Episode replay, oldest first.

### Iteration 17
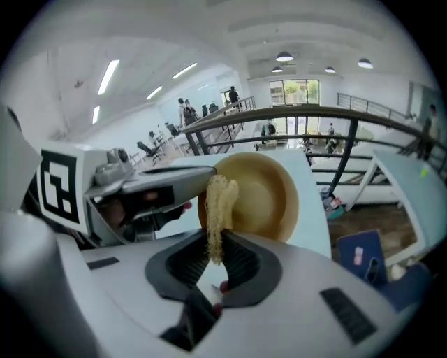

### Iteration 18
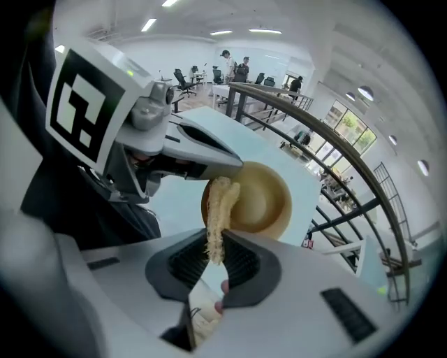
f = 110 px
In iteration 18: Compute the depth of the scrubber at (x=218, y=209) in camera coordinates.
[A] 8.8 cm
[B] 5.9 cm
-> [A] 8.8 cm
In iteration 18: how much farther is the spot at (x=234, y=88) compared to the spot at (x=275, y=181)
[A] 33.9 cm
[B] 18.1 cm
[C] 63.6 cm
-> [C] 63.6 cm
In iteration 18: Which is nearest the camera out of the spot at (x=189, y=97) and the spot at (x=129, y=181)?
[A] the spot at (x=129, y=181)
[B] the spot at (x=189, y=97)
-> [A] the spot at (x=129, y=181)
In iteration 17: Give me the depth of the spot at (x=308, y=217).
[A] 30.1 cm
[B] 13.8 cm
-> [A] 30.1 cm
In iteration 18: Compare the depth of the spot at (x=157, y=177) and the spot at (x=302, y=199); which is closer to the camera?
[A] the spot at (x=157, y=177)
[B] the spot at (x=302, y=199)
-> [A] the spot at (x=157, y=177)
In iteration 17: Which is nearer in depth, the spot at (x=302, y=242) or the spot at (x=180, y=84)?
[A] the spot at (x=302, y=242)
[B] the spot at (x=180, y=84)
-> [A] the spot at (x=302, y=242)
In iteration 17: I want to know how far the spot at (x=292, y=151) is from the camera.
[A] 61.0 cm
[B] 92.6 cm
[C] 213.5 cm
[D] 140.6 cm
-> [A] 61.0 cm
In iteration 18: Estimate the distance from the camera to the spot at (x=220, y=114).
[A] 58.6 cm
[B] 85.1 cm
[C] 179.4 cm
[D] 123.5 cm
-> [B] 85.1 cm
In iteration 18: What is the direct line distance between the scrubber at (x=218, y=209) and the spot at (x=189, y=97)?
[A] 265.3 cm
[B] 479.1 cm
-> [B] 479.1 cm
